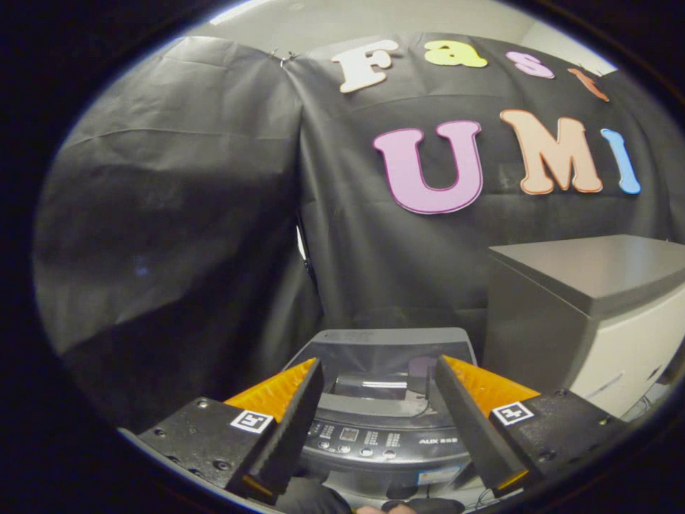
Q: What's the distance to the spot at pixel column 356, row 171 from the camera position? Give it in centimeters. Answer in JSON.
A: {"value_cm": 32.8}
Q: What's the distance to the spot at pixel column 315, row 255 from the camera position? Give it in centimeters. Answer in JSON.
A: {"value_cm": 37.4}
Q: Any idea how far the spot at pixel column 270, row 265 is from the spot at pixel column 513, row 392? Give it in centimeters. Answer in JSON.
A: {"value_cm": 36.4}
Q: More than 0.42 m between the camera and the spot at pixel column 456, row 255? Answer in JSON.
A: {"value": false}
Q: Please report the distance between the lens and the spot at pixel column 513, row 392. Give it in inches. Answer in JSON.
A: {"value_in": 2.6}
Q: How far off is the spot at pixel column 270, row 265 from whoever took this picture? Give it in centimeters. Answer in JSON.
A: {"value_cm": 37.0}
